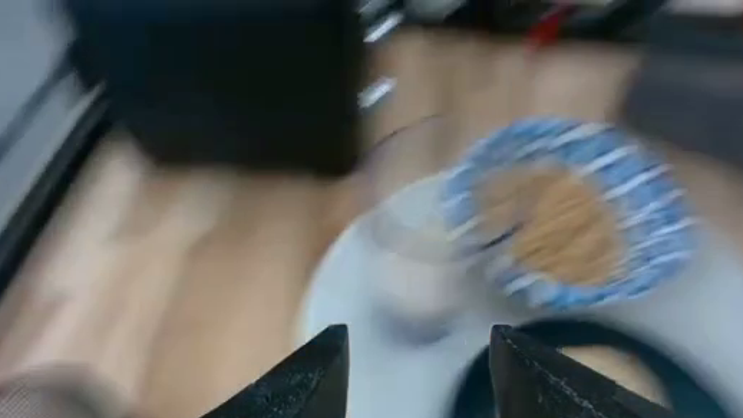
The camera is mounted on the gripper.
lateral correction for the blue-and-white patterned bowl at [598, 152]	right
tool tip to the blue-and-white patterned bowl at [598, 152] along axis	31 cm
